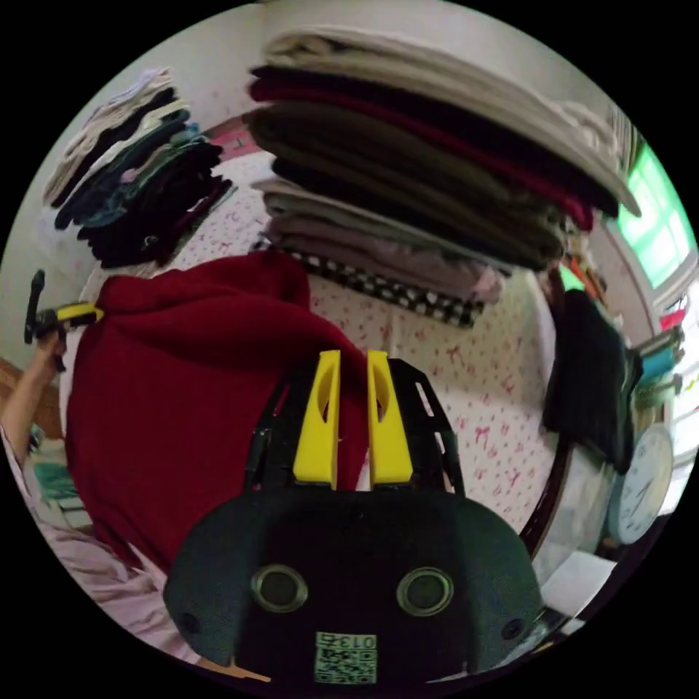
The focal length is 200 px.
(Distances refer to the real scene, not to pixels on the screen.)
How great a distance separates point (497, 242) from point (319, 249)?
0.208m

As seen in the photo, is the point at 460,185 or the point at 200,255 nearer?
the point at 460,185

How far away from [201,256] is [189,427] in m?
0.300

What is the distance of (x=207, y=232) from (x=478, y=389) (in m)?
0.563

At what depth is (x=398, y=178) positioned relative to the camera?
13.0 centimetres

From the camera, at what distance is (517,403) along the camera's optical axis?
0.239 meters

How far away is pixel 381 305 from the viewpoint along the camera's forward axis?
27.5 centimetres

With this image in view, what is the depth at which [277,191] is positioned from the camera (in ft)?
0.551

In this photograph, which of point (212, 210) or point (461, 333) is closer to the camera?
point (461, 333)

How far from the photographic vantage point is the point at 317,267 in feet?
0.876

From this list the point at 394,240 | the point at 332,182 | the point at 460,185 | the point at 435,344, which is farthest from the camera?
the point at 435,344

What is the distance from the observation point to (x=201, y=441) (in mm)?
188

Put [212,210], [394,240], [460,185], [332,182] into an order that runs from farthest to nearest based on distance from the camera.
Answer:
[212,210]
[394,240]
[332,182]
[460,185]

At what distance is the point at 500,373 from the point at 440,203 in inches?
9.59

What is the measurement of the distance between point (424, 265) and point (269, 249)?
0.208 meters

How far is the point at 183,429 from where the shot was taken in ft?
0.616

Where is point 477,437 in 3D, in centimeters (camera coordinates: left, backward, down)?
(-16.5, -22.3, 10.8)

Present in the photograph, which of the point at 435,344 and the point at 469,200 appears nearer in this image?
the point at 469,200

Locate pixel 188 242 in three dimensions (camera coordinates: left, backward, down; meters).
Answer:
(0.341, -0.305, -0.234)

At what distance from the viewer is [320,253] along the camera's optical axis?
0.246 m

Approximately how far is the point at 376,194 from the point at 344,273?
124 mm

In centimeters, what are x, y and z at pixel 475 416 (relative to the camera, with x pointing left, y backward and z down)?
(-16.3, -23.1, 8.2)

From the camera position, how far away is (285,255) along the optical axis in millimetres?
250
